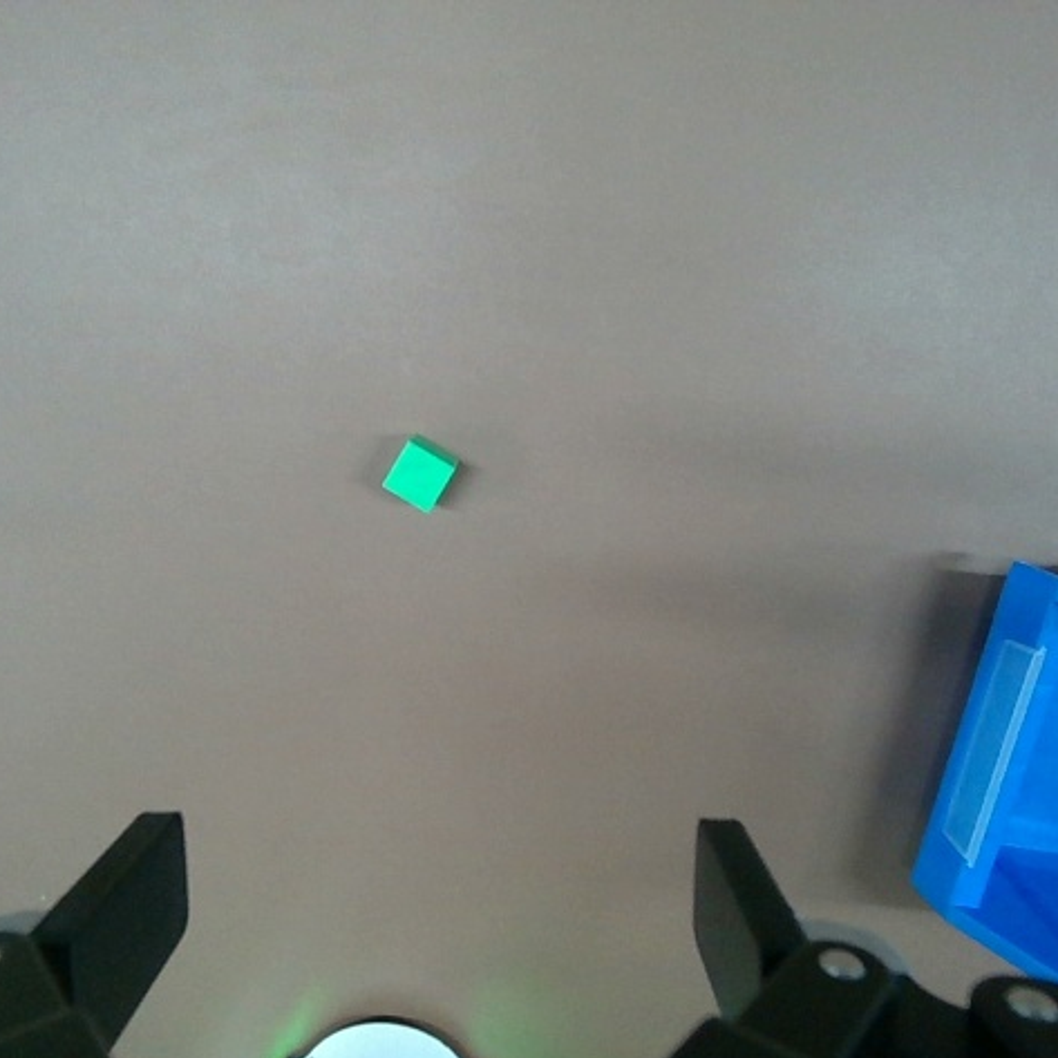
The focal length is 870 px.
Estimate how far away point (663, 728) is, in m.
0.62
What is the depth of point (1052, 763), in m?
0.61
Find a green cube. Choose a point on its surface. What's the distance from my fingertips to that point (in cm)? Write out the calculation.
Where the fingertips would meet: at (442, 873), depth ~ 16.4 cm
Green cube: at (423, 470), depth ~ 55.8 cm
Forward = object depth - fingertip depth = 55.8 - 16.4 = 39.4 cm
Right of the fingertips ~ -3.6 cm
Down from the fingertips ~ -11.1 cm
Straight-line distance = sqrt(forward**2 + right**2 + down**2) = sqrt(39.4**2 + (-3.6)**2 + (-11.1)**2) = 41.1 cm
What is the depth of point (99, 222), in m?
0.55
